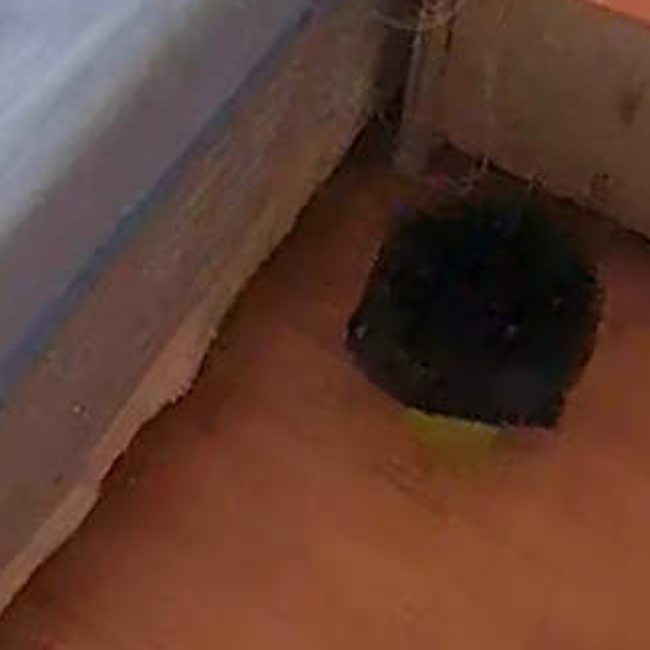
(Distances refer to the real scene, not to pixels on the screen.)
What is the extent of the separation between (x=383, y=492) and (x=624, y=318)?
361mm

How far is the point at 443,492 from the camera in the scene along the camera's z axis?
58.78 inches

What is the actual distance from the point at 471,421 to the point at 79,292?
572mm

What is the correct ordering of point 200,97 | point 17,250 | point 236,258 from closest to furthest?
point 17,250 → point 200,97 → point 236,258

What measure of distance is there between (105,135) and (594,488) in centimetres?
73.7

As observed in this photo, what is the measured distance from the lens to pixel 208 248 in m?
1.259

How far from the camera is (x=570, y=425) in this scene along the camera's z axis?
1.475 metres

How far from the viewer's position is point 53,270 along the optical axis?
1.094 meters

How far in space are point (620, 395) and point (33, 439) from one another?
710 millimetres

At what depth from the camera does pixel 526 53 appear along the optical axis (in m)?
1.419

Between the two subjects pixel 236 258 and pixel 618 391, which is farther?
pixel 618 391

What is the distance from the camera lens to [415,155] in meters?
1.461

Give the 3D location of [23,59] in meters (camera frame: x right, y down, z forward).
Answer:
(-0.275, -0.242, 1.116)

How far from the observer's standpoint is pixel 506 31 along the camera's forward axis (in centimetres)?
141.2

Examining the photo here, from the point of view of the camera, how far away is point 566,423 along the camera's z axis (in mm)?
1473

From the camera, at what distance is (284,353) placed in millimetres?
1497

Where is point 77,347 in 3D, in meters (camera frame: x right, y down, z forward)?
(-0.238, 0.022, 1.164)

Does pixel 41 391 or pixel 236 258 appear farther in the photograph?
pixel 236 258

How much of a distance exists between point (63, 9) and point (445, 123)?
0.503 metres

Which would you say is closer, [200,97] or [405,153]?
[200,97]

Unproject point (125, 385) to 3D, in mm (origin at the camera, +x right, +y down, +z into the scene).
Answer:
(-203, 62, 1231)

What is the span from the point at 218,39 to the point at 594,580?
2.548 feet

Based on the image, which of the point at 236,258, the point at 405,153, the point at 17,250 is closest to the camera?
the point at 17,250
